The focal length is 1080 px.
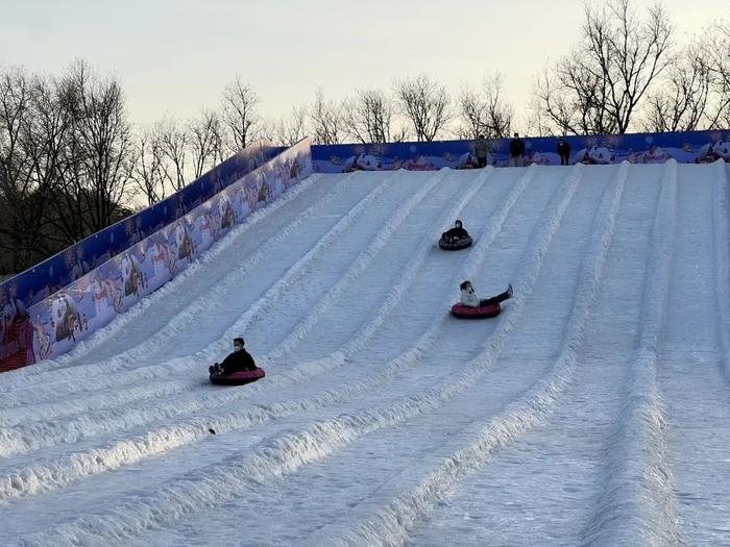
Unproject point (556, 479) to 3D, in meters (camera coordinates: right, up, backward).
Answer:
(1.28, -1.38, -7.26)

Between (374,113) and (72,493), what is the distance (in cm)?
5299

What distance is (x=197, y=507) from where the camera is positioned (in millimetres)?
6352

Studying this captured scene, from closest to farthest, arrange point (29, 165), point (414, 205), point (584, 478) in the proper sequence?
point (584, 478), point (414, 205), point (29, 165)

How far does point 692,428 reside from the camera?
9.23 meters

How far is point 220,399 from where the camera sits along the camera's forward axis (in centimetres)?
1155

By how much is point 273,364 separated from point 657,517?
892 centimetres

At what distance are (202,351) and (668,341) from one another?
6469 mm

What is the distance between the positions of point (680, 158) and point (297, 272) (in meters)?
11.4

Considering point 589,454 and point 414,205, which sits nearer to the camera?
point 589,454

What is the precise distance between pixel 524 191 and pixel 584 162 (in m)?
3.07

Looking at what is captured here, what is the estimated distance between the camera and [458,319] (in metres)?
16.8

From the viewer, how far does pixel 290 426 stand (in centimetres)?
938

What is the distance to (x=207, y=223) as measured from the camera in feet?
71.9

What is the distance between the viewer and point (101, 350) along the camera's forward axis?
53.1ft

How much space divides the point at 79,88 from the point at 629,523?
35.3m

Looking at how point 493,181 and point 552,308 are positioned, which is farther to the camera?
point 493,181

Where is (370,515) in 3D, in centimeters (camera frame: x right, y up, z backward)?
(3, -135, -607)

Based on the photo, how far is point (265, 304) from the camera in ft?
59.6

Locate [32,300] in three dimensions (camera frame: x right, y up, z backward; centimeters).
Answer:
(-498, -41, -1623)

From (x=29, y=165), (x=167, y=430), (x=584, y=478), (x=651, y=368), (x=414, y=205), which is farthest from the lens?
(x=29, y=165)

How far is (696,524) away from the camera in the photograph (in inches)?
238
